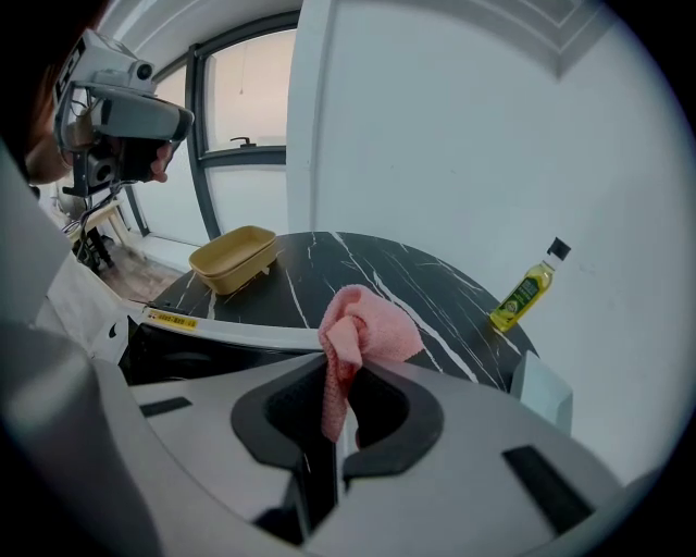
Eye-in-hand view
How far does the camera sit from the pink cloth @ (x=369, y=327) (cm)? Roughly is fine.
10 cm.
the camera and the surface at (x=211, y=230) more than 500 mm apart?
yes
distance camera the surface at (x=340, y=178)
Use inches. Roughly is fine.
It's roughly 24 in from the lens.
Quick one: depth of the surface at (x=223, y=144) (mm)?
Roughly 762 mm from the viewpoint.
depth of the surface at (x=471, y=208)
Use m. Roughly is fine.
0.55 m from the camera.
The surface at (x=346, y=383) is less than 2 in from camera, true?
no
